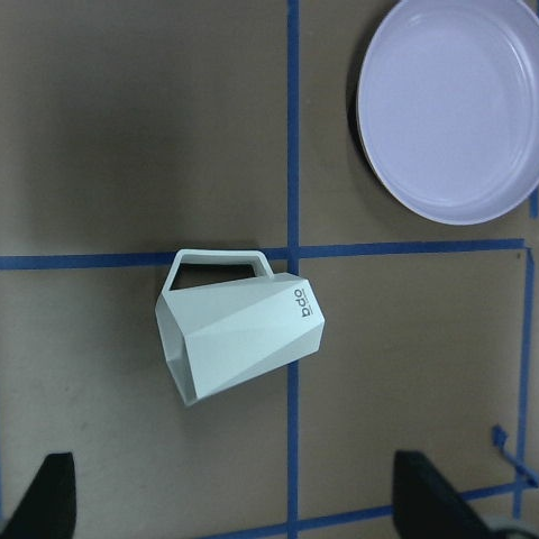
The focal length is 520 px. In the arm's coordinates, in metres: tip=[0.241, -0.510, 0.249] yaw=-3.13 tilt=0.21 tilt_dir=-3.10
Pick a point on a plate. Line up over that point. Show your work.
Plate: at (457, 106)
Going straight down, the gripper lands at: (143, 315)
Gap right in the image ≈ 0.275 m
Gap up in the image ≈ 0.169 m
Image right, in the arm's axes = (cos(yaw), sin(yaw)) = (cos(-3.13), sin(-3.13)) = (-1.000, -0.012)
Image up, in the arm's axes = (-sin(yaw), cos(yaw)) = (0.012, -1.000)
Move = gap right × image right + gap up × image up = 0.275 × (-1.000, -0.012) + 0.169 × (0.012, -1.000) = (-0.273, -0.172) m
New position = tip + move = (0.241, -0.510) + (-0.273, -0.172) = (-0.032, -0.682) m
Distance to move = √((-0.273)² + (-0.172)²) = 0.323 m
Lined up before moving (within 0.02 m)? 0.323 ≥ 0.02, so no
